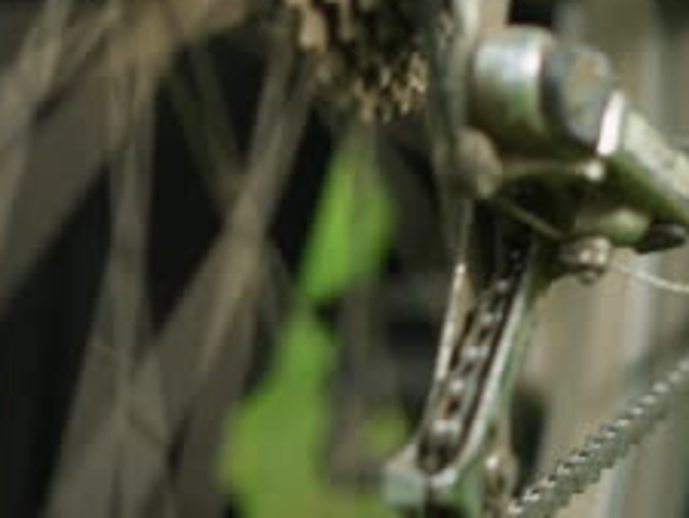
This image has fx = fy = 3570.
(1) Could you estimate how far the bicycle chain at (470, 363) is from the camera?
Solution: About 33.0 inches.
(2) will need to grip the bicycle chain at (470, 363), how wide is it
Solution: The bicycle chain at (470, 363): about 0.4 inches.
